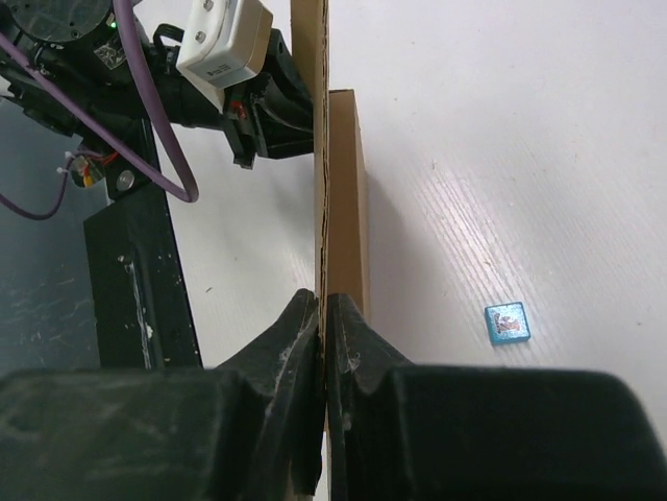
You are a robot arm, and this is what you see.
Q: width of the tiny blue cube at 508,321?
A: 3 centimetres
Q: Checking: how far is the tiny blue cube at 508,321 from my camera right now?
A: 32 centimetres
